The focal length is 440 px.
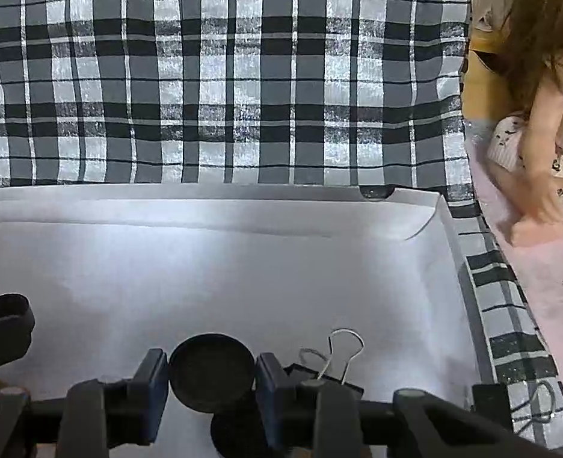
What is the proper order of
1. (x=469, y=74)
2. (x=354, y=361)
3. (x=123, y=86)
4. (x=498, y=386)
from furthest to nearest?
1. (x=469, y=74)
2. (x=123, y=86)
3. (x=354, y=361)
4. (x=498, y=386)

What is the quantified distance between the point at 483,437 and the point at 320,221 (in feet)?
0.618

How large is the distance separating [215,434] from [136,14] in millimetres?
262

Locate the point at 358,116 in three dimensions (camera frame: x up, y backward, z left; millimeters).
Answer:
(77, -301, -54)

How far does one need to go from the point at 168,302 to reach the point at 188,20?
190 millimetres

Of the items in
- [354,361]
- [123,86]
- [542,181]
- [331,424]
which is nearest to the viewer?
[331,424]

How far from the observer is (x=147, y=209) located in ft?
0.848

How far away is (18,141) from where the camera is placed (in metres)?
0.301

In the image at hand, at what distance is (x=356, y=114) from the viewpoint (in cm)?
30.0

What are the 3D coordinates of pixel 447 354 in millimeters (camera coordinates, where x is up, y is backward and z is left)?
(-56, -191, -78)

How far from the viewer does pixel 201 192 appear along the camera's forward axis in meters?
0.254

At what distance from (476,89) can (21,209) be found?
0.359 metres

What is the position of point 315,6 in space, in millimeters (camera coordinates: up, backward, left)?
(148, -274, -27)

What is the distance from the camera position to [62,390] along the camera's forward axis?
0.181 metres

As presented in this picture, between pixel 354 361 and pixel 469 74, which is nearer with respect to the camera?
pixel 354 361

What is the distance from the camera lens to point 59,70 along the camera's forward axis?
0.929ft

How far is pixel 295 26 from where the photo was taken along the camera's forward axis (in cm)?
27.9

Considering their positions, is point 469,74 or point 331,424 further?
point 469,74

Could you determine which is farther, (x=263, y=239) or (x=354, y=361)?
(x=263, y=239)

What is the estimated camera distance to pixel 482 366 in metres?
0.167

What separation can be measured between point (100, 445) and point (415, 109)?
0.943 ft

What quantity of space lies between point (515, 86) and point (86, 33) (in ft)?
1.045

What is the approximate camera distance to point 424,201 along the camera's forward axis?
0.245 m
